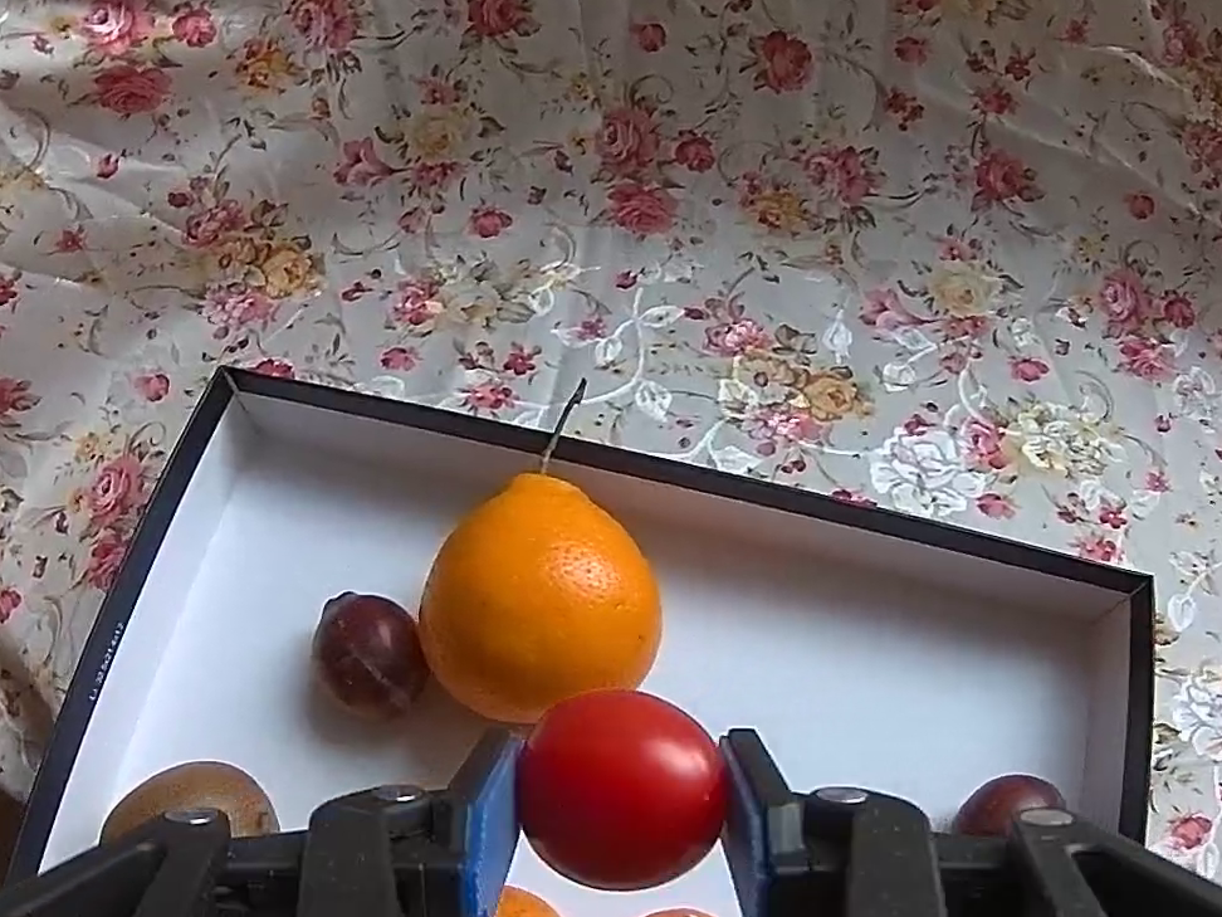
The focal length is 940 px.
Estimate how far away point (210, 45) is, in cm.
27.9
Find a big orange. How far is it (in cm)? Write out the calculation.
Pixel: (538, 606)
Endpoints: (443, 684), (631, 539)
Size in pixels = √((631 - 443)² + (684 - 539)²) = 237 px
Physical size ≈ 6.4 cm
Distance from the camera = focal length · physical size / size in pixels = 940 · 6.4 / 237 = 25.4 cm
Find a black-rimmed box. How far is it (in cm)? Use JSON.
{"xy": [894, 653], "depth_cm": 29.4}
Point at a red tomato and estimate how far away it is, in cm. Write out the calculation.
Pixel: (621, 789)
Endpoints: (622, 691), (622, 889)
Size in pixels = 889 - 691 = 198 px
Physical size ≈ 3.0 cm
Distance from the camera = focal length · physical size / size in pixels = 940 · 3.0 / 198 = 14.2 cm
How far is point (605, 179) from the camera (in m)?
0.374
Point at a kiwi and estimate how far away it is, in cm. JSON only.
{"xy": [203, 783], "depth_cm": 23.5}
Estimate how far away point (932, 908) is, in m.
0.076
